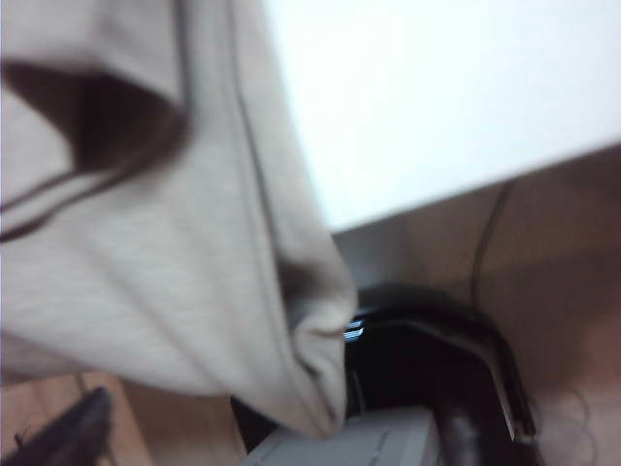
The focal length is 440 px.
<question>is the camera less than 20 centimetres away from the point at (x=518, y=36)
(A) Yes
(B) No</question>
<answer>A</answer>
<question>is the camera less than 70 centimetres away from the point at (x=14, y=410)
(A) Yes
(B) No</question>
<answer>B</answer>
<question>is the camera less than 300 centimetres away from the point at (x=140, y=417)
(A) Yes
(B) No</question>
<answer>A</answer>
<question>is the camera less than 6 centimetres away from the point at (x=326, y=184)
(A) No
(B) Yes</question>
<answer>A</answer>
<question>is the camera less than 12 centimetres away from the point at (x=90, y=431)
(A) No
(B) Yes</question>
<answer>B</answer>
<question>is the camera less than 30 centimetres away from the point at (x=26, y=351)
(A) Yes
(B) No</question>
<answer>A</answer>
